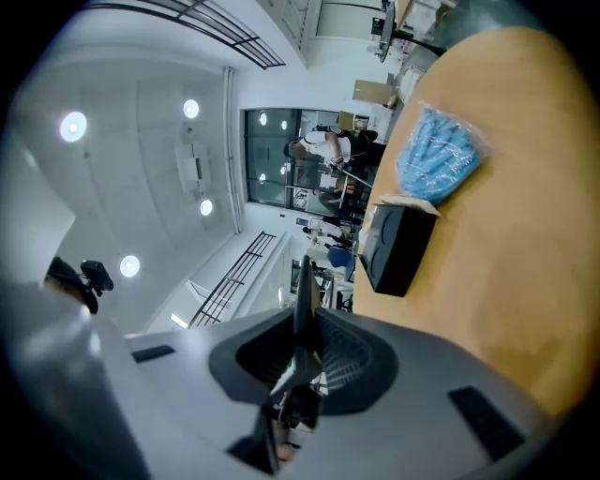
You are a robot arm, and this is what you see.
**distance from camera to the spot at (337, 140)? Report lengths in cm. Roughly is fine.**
Around 143 centimetres.

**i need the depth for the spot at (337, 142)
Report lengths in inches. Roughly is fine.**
It's roughly 55 inches from the lens.

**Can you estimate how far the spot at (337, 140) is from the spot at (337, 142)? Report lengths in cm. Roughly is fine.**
Approximately 6 centimetres.

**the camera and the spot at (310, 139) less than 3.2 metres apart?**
Yes.

